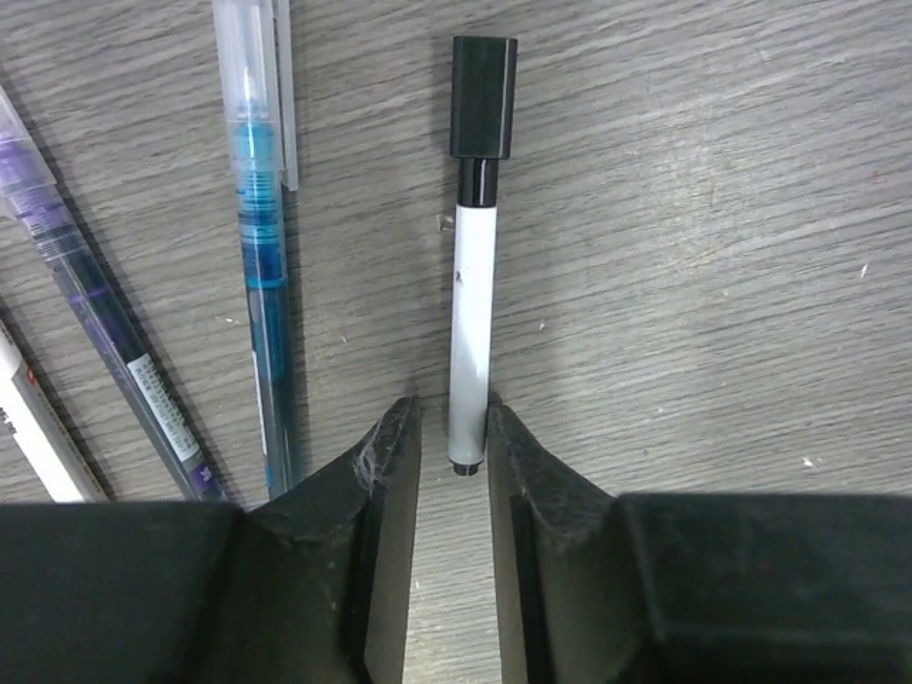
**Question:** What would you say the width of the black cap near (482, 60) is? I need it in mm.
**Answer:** About 12 millimetres.

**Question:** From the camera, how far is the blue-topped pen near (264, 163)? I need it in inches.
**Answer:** About 4.7 inches.

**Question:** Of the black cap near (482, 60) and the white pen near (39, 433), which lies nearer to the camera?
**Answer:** The black cap.

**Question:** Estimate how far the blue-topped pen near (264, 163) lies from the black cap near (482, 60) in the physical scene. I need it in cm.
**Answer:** About 5.0 centimetres.

